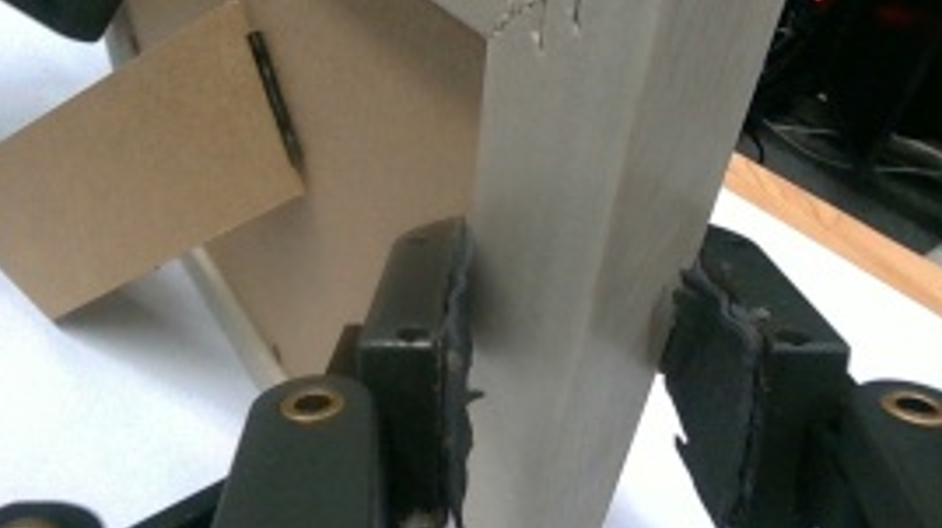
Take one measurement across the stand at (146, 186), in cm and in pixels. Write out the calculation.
Physical size ≈ 5.7 cm
Edges: (94, 85), (180, 253)
Size in pixels = √((180 − 94)² + (253 − 85)²) = 189 px
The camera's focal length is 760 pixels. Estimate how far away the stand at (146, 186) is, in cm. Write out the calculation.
Depth = focal length × physical size ÷ size in pixels = 760 × 5.7 ÷ 189 = 22.9 cm
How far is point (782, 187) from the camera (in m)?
0.483
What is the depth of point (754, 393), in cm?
7.5
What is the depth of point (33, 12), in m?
0.238
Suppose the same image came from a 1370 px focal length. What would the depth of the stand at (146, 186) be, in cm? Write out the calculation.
Depth = focal length × physical size ÷ size in pixels = 1370 × 5.7 ÷ 189 = 41.3 cm
